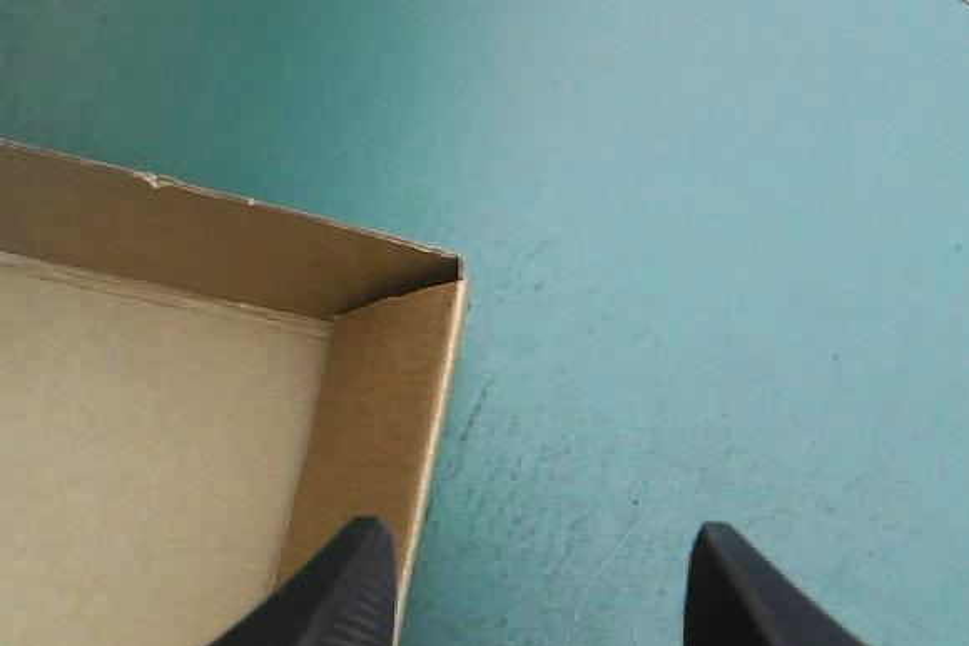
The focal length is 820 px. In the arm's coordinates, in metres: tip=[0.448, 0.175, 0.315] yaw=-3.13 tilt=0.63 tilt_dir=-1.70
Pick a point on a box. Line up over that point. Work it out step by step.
Box: pixel (228, 366)
Spot straight below the gripper: (473, 580)
Error right in the picture ≈ -0.104 m
Error up in the picture ≈ 0.084 m
Picture right, in the arm's axes = (cos(yaw), sin(yaw)) = (cos(-3.13), sin(-3.13)) = (-1.000, -0.012)
Picture up, in the arm's axes = (-sin(yaw), cos(yaw)) = (0.012, -1.000)
Move = error right × picture right + error up × picture up = -0.104 × (-1.000, -0.012) + 0.084 × (0.012, -1.000) = (0.105, -0.083) m
Target = tip + move = (0.448, 0.175) + (0.105, -0.083) = (0.553, 0.092) m
Length of the move = √(0.105² + (-0.083)²) = 0.134 m
Lined up already (within 0.02 m)? 0.134 ≥ 0.02, so no
